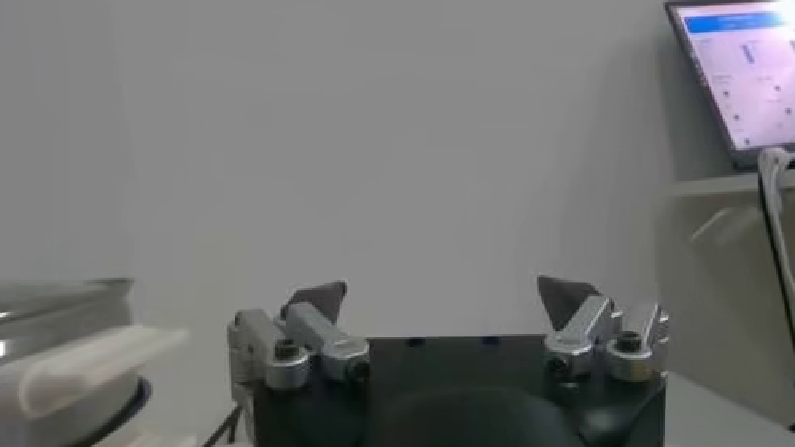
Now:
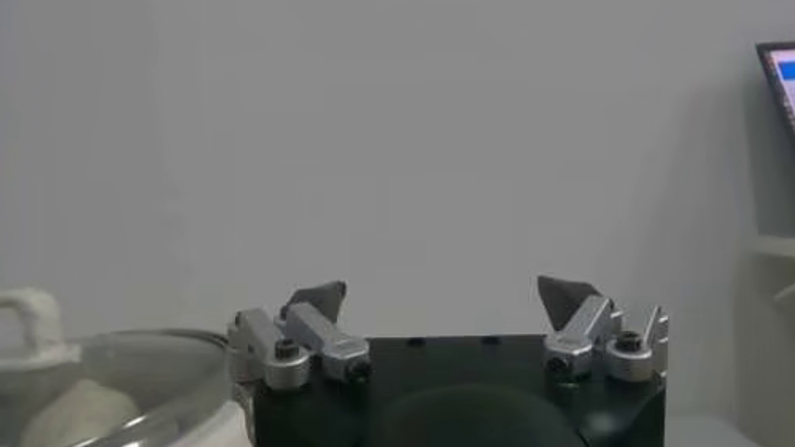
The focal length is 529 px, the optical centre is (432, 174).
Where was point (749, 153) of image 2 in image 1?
[663, 106]
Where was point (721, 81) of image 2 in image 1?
[633, 38]
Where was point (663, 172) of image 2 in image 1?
[584, 126]
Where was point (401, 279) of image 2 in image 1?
[329, 240]
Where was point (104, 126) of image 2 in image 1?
[0, 91]
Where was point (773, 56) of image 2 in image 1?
[679, 12]
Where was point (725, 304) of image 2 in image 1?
[648, 251]
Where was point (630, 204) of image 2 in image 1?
[554, 157]
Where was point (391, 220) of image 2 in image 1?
[317, 180]
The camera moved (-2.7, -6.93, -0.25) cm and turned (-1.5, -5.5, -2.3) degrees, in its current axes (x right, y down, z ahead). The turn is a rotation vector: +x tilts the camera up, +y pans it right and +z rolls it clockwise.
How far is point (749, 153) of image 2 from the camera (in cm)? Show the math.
Match in image 1: (663, 106)
Lens distortion: small
Without the rotation = (663, 106) rotated by (1.5, 5.5, 2.3) degrees = (730, 99)
Shift in y = 99 - 153 = -54 px
Pixels from centre = 99 - 174 = -75 px
Depth = (focal length * move down - pixels from centre * move ahead) / shift = (529 * (-6.93) - (-75) * (-0.25)) / (-54) = (-3665.97 - 18.75) / (-54) = -3684.72 / (-54) = 68.2 cm
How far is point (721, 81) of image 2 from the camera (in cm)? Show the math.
Match in image 1: (633, 38)
Lens distortion: small
Without the rotation = (633, 38) rotated by (1.5, 5.5, 2.3) degrees = (701, 27)
Shift in y = 27 - 81 = -54 px
Pixels from centre = 27 - 174 = -147 px
Depth = (focal length * move down - pixels from centre * move ahead) / shift = (529 * (-6.93) - (-147) * (-0.25)) / (-54) = (-3665.97 - 36.75) / (-54) = -3702.72 / (-54) = 68.6 cm
